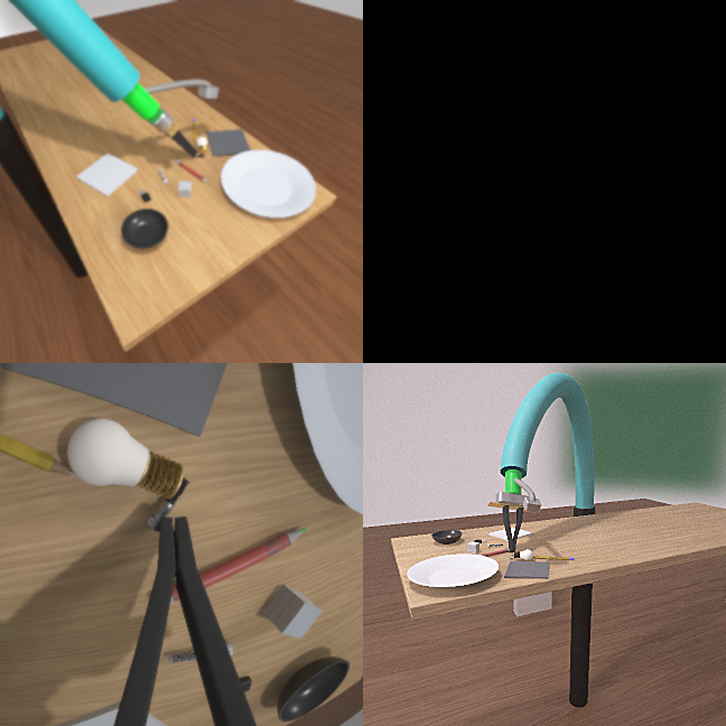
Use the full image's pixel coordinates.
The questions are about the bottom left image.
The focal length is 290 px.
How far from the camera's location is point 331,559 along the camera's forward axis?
0.205m

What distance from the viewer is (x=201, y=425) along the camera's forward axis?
5.00 inches

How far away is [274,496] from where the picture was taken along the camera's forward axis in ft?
0.534

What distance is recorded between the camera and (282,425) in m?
0.146

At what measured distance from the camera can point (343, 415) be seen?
0.153 metres

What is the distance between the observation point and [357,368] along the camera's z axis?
0.144 metres

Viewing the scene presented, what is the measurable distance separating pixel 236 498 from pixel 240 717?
109 mm

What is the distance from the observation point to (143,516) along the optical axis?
142 mm

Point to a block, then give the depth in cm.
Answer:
[291,611], 17.9 cm

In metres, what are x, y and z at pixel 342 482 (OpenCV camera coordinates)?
(0.098, -0.034, 0.153)

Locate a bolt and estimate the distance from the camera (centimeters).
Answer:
(166, 508), 13.6 centimeters

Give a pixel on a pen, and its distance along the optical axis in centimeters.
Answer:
[245, 559], 16.3 centimeters

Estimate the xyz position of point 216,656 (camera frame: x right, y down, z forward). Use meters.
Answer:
(0.013, 0.039, 0.095)

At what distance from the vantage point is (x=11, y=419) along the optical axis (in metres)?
0.102

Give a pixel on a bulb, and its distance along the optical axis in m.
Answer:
[120, 459], 0.102 m
